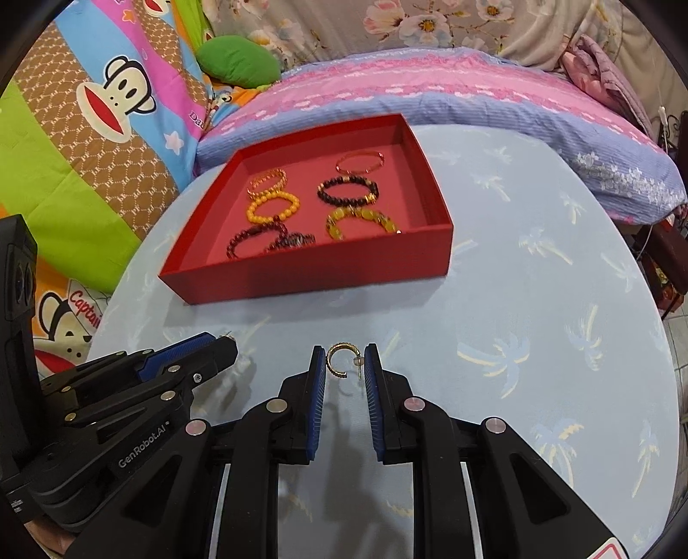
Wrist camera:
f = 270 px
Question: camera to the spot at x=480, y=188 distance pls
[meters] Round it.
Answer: Approx. 0.24 meters

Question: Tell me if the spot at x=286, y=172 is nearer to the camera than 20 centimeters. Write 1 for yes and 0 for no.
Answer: 0

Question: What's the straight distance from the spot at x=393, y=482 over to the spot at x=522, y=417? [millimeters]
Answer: Approx. 85 millimeters

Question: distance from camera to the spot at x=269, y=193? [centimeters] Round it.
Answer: Approx. 31 centimeters

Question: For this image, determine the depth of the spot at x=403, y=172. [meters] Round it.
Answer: Approx. 0.28 meters

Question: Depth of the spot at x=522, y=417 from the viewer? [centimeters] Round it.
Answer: Approx. 12 centimeters

